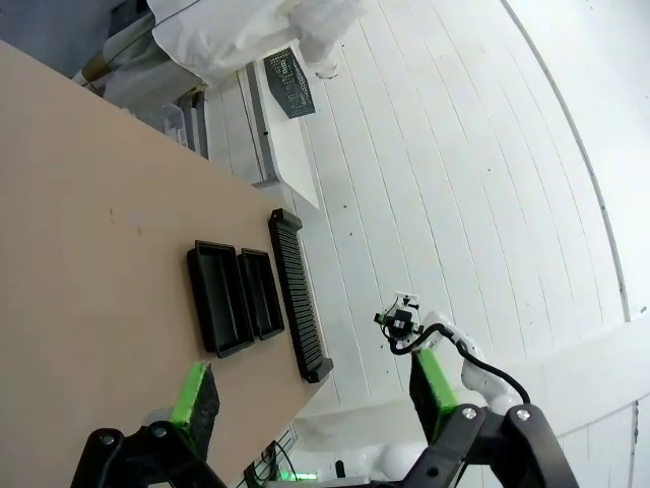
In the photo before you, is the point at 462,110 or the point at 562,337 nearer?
the point at 562,337

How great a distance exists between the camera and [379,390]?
2025mm

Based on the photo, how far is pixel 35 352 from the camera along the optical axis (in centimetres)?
25.6

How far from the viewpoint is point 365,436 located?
6.518 feet

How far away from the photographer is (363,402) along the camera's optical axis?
6.674ft

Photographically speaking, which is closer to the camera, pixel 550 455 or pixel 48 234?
pixel 550 455

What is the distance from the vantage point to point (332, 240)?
2.238 meters

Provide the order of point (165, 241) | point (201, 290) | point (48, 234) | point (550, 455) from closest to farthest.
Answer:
point (550, 455) → point (48, 234) → point (165, 241) → point (201, 290)

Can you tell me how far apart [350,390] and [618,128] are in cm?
249.6

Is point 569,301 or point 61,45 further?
point 569,301

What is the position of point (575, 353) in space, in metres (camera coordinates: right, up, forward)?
(1.462, -0.608, 1.718)

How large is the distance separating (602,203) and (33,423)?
2598 mm

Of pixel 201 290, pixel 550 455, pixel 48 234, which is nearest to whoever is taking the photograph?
pixel 550 455

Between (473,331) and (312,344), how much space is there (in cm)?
130.6

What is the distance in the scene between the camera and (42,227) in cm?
30.1

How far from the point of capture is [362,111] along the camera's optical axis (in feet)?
7.588

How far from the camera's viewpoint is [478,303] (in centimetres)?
196.5

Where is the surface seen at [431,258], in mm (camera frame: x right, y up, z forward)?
(627, -60, 2077)

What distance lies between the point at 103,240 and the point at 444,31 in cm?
268.9

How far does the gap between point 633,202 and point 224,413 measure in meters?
2.535

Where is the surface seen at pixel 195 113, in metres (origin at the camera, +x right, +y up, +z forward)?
(-0.942, 0.994, 2.470)

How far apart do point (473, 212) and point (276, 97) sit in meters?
1.301

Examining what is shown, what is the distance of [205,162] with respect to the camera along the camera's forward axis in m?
0.716
